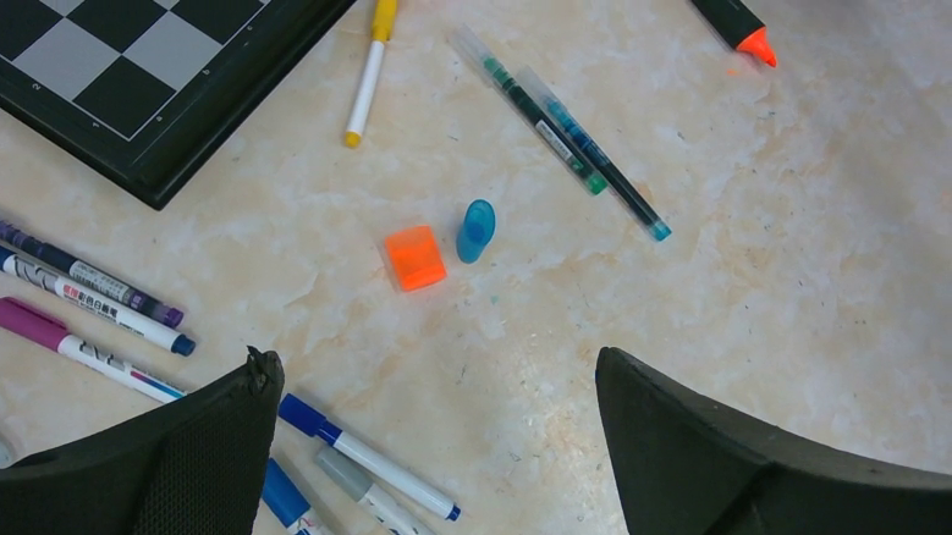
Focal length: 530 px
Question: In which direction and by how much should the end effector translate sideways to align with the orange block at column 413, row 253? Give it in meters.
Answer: Left 0.016 m

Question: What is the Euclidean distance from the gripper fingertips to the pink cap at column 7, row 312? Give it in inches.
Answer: 9.2 in

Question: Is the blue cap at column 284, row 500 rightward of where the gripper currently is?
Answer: No

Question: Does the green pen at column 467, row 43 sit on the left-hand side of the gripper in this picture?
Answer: No

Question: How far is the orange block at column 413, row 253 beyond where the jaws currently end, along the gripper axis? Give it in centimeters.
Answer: 12.1 cm

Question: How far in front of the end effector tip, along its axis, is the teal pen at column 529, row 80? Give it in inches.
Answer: 9.8 in

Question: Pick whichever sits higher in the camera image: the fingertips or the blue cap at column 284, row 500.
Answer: The fingertips

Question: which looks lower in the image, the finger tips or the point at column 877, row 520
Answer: The point at column 877, row 520

